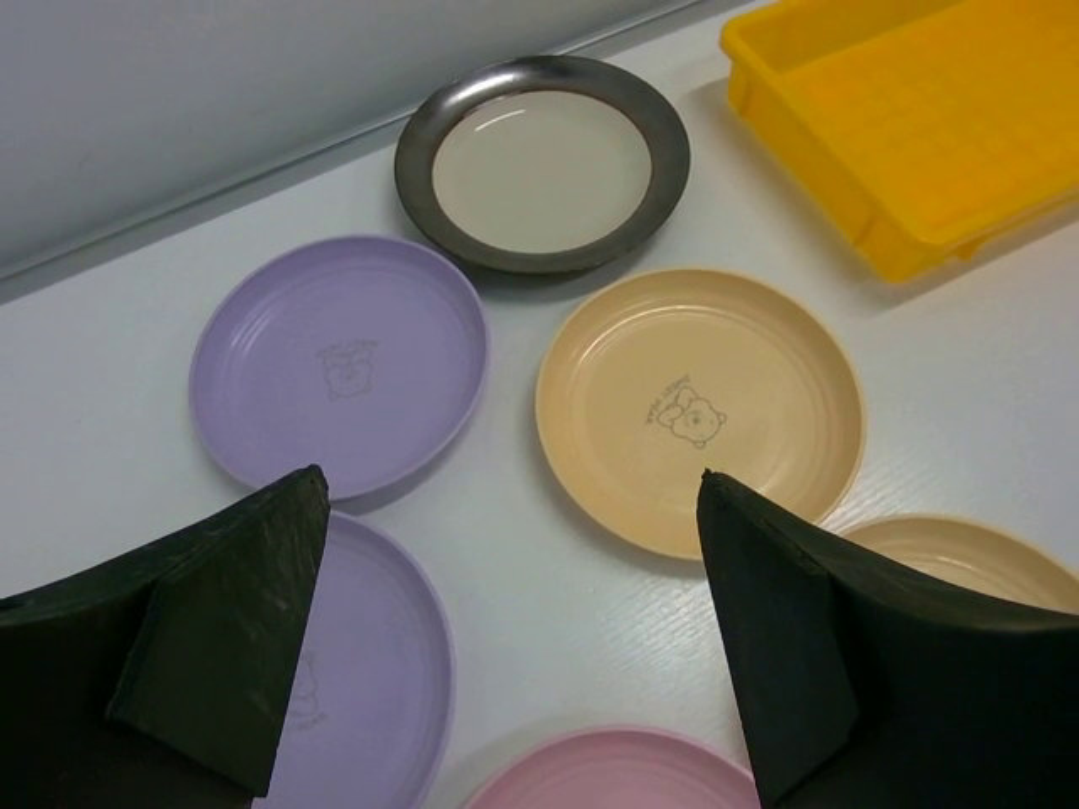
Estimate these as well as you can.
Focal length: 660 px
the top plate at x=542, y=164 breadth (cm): 22.2
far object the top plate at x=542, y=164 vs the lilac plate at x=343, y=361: top plate
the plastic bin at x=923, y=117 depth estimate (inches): 20.7
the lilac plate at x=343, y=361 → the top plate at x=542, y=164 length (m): 0.223
